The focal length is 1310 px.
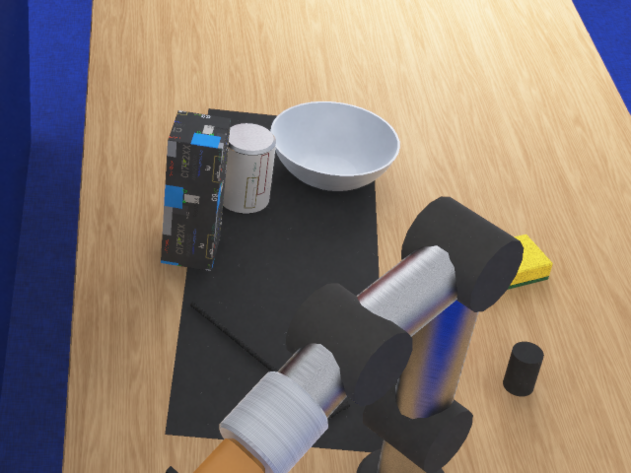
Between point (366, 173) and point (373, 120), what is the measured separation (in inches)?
6.02

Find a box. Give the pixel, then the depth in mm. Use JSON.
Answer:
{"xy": [194, 189], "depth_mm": 1667}

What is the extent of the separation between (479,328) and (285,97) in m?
0.58

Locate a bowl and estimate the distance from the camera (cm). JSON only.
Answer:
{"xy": [334, 145], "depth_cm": 199.5}

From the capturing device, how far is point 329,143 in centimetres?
199.5

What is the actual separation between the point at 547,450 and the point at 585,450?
47 mm

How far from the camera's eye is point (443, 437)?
135.3 cm

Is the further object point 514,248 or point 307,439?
point 514,248

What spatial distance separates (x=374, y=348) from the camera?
1157 millimetres

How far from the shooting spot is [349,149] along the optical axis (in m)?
1.99

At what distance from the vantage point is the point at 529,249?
1.82 meters

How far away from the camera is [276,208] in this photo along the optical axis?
6.145 ft

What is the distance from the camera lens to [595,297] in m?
1.80

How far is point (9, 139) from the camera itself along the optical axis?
242.6cm

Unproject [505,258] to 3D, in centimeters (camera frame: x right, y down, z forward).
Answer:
(17.8, 2.1, 123.2)

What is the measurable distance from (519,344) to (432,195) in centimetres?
38.4

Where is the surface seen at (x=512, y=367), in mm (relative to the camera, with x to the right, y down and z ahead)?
(242, 161, 1613)

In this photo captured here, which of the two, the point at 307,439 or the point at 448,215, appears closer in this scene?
the point at 307,439
